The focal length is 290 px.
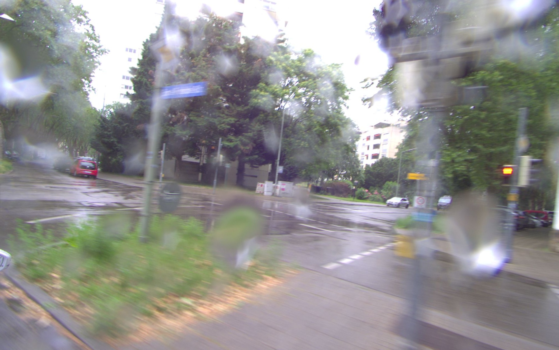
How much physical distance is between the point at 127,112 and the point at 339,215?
28826 millimetres

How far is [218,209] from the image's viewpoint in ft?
41.5

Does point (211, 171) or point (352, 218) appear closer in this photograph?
point (352, 218)

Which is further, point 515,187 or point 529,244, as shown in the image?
point 529,244

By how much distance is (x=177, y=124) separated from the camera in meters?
31.1

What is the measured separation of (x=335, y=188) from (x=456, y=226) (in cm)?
3672

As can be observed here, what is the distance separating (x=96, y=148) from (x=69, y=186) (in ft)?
70.6

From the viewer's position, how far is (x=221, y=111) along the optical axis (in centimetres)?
2875

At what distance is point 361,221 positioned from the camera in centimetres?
1625

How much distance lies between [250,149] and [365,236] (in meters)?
20.8

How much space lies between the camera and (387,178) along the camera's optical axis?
204 ft

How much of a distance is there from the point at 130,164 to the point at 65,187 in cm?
2375

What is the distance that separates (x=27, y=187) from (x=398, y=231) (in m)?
17.3

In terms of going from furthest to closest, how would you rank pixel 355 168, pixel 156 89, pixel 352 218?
pixel 355 168
pixel 352 218
pixel 156 89

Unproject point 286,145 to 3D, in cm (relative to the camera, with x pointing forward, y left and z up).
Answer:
(3012, -59, 371)

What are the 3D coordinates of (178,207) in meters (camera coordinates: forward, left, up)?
(5.59, 1.99, -0.46)

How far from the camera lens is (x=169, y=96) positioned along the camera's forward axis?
4.69m

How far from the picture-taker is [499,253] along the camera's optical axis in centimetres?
1006

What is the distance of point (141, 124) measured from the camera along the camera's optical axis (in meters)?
28.6

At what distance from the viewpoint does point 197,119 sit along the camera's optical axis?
2704cm

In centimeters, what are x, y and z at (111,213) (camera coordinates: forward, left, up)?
(810, 477, -85)

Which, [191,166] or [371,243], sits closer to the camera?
[371,243]

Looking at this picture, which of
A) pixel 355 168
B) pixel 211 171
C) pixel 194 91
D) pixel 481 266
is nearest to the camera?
pixel 194 91
